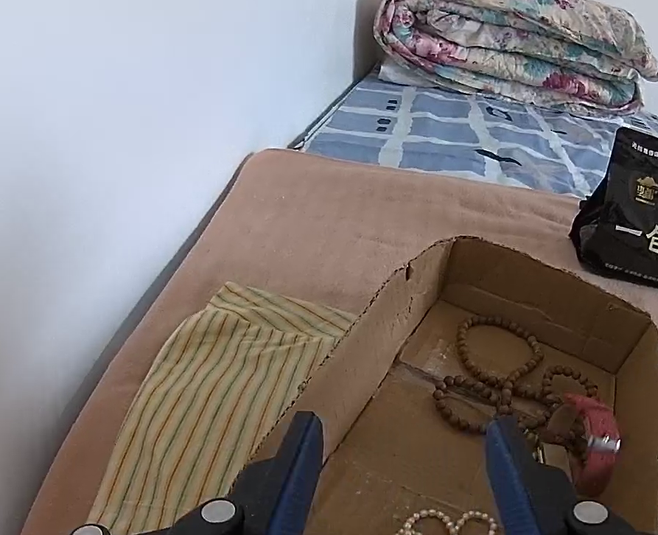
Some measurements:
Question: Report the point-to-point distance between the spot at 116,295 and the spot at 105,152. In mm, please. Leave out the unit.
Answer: 111

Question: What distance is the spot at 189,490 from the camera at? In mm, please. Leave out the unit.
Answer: 220

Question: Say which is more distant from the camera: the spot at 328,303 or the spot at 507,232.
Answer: spot at 507,232

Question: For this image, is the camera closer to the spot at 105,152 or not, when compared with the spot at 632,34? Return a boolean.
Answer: true

